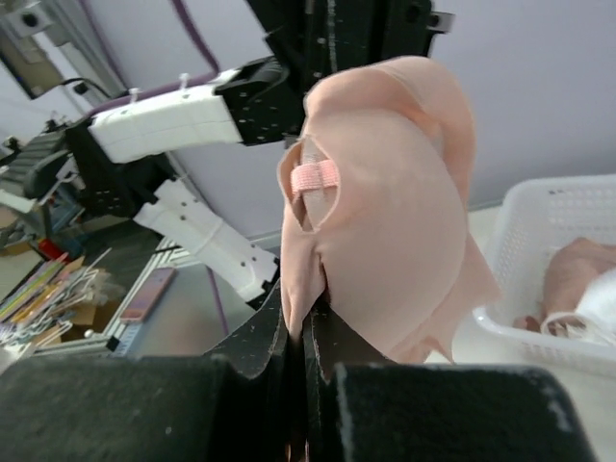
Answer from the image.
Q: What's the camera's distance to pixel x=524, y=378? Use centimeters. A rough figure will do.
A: 3 cm
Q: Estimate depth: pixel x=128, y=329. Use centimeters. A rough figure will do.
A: 85 cm
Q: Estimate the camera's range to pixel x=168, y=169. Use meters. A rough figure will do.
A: 0.49 m
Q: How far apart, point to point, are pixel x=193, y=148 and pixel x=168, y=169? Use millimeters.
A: 326 mm
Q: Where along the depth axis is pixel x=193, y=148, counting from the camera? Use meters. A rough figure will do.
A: 0.80 m
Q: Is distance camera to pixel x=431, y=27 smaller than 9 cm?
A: no
